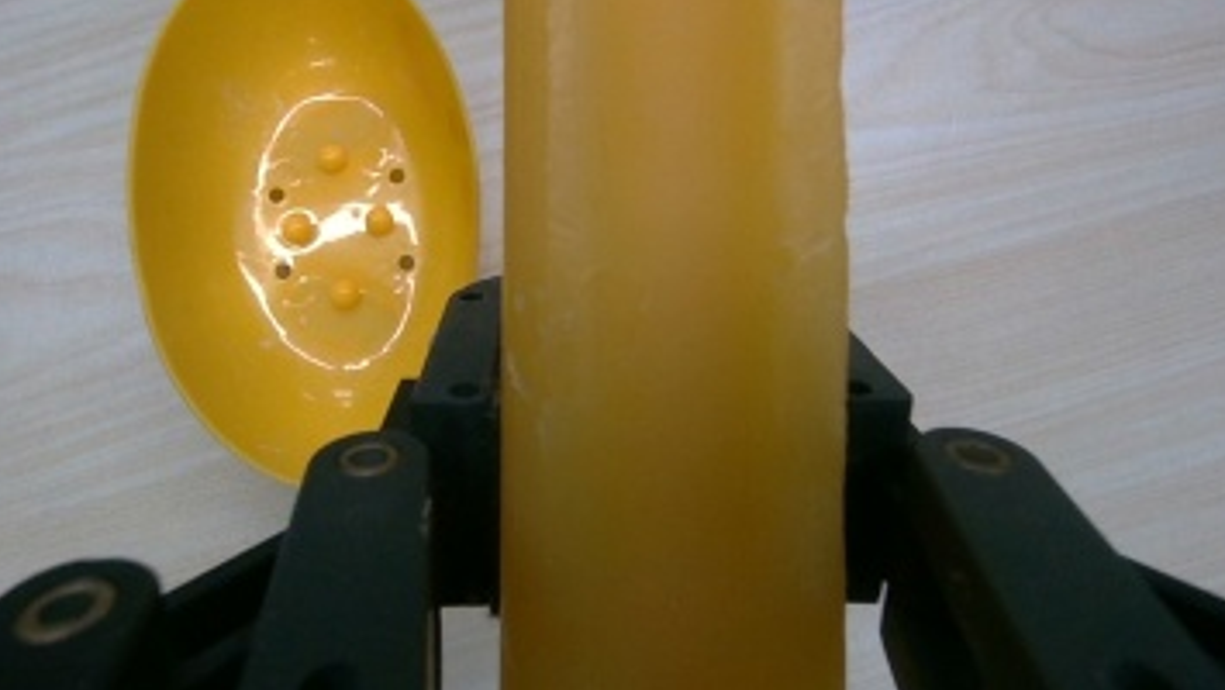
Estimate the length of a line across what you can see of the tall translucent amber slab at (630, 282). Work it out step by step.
Real size ≈ 3.1 cm
Edge pixels: (507, 282), (845, 283)
Size in pixels = √((845 - 507)² + (283 - 282)²) = 338 px
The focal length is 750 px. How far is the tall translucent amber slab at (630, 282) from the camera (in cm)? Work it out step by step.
Depth = focal length · real size / size in pixels = 750 · 3.1 / 338 = 6.9 cm
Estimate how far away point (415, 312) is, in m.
0.191
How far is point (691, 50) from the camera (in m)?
0.064
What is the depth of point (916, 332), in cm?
23.3
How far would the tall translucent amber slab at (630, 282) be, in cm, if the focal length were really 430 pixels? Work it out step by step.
Depth = focal length · real size / size in pixels = 430 · 3.1 / 338 = 3.9 cm
